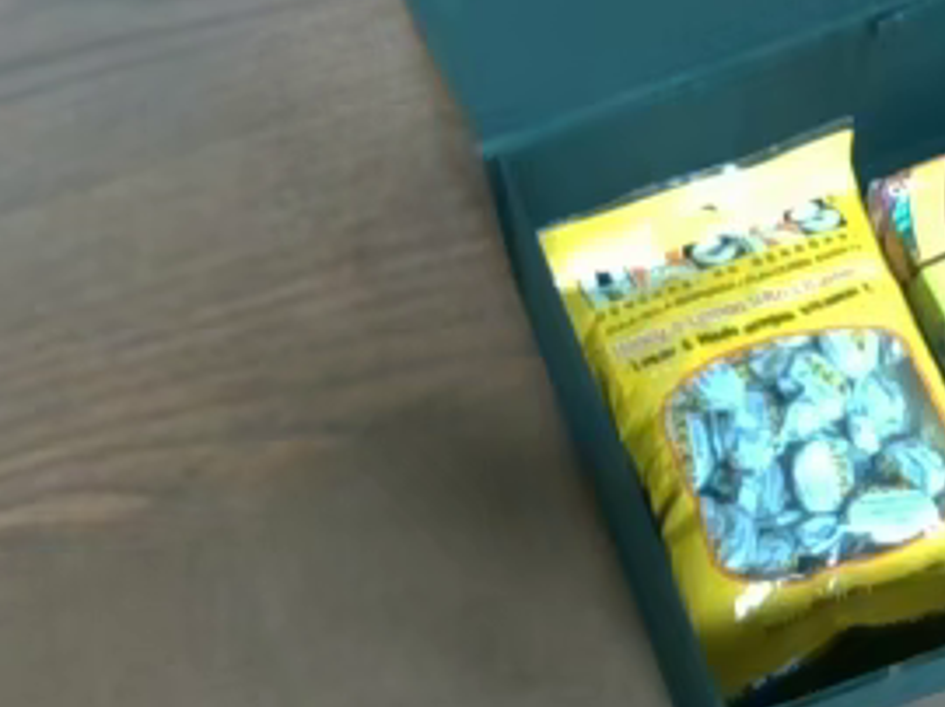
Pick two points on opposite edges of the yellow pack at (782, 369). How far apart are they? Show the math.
Physical size: about 15.7 cm
Opposite edges: (704, 176), (886, 623)
Size in the image = sqrt((886 - 704)^2 + (623 - 176)^2) = 483 px
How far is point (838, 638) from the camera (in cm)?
33.7
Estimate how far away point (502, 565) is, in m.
0.379
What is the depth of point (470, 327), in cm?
40.8
